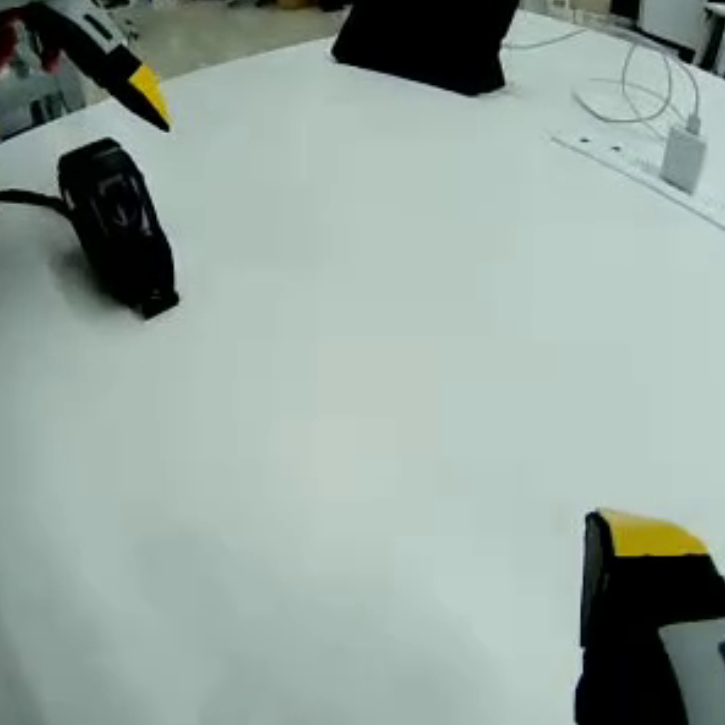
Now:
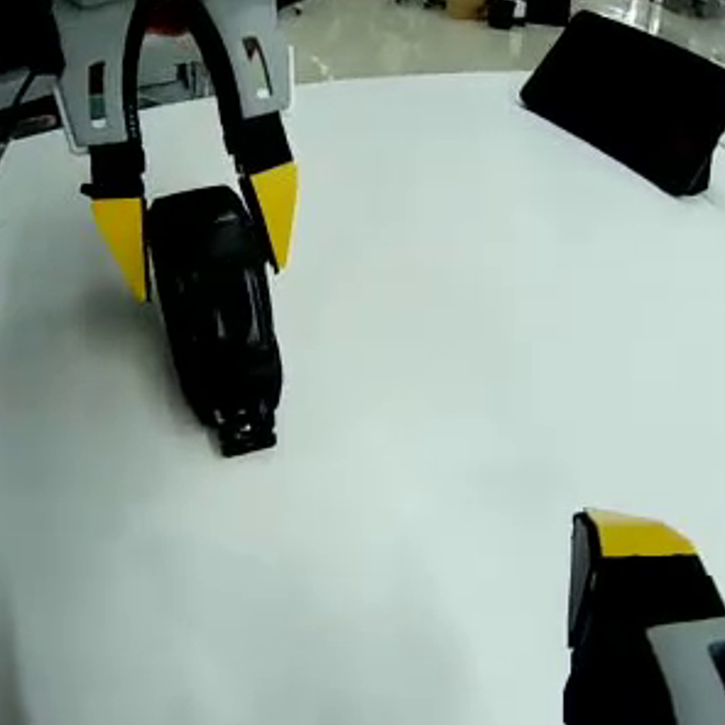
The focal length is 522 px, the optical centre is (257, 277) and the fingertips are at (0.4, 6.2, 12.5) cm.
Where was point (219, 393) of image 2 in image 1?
[127, 278]
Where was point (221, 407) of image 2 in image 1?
[131, 290]
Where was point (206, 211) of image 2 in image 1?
[96, 152]
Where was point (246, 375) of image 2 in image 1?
[147, 257]
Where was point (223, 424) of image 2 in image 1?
[134, 302]
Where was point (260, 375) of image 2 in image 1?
[158, 253]
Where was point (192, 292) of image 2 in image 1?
[100, 204]
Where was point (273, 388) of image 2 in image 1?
[168, 265]
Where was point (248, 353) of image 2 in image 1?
[145, 239]
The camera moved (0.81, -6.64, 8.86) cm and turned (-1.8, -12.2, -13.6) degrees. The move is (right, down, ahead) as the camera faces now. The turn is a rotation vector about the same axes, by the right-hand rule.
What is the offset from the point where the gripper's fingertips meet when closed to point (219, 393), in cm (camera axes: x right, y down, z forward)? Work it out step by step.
In image 1: (127, 278)
Lens distortion: small
With the camera's turn undone = (127, 278) rotated by (1.8, 12.2, 13.6) degrees = (245, 245)
Disparity in y = 245 - 393 = -148 px
Pixels from centre = 245 - 277 = -32 px
Depth = (focal length × move down - pixels from centre × move ahead) / disparity = (522 × (-6.64) - (-32) × 8.86) / (-148) = (-3466.08 - (-283.52)) / (-148) = -3182.56 / (-148) = 21.5 cm
Right of the camera = (x - centre x) × depth / focal length = (219 - 257) × 21.5 / 522 = -1.6 cm
Down from the camera = (y - centre y) × depth / focal length = (393 - 277) × 21.5 / 522 = 4.8 cm
From the fingertips = (right, down, depth) - fingertips = (-1.6, 4.8, 21.5) - (0.4, 6.2, 12.5) = (-2.0, -1.4, 9.0) cm
Would the fingertips close on that exact spot? no
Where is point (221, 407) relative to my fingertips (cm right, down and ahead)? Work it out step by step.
In image 1: (131, 290)
Lens distortion: small
With the camera's turn undone = (131, 290) rotated by (1.8, 12.2, 13.6) degrees = (246, 257)
Disparity in y = 257 - 407 = -150 px
Pixels from centre = 257 - 277 = -20 px
Depth = (focal length × move down - pixels from centre × move ahead) / disparity = (522 × (-6.64) - (-20) × 8.86) / (-150) = (-3466.08 - (-177.2)) / (-150) = -3288.88 / (-150) = 21.9 cm
Right of the camera ≈ -1.6 cm
Down from the camera ≈ 5.6 cm
From the fingertips = (right, down, depth) - fingertips = (-1.6, 5.6, 21.9) - (0.4, 6.2, 12.5) = (-2.0, -0.6, 9.4) cm
Would the fingertips close on that exact spot? no
